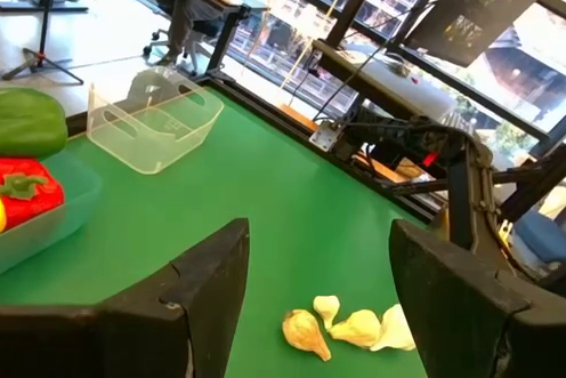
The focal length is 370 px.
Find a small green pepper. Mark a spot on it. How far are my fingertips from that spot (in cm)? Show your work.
Where the fingertips would meet: at (312, 240), depth ≈ 11.0 cm
Small green pepper: at (13, 126), depth ≈ 34.3 cm
Forward = object depth - fingertip depth = 34.3 - 11.0 = 23.3 cm
Right of the fingertips ≈ -25.9 cm
Down from the fingertips ≈ -6.6 cm
Distance = sqrt(forward^2 + right^2 + down^2) = sqrt(23.3^2 + (-25.9)^2 + (-6.6)^2) = 35.5 cm
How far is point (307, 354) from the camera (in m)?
0.43
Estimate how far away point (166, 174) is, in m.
0.56
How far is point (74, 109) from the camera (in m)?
2.02
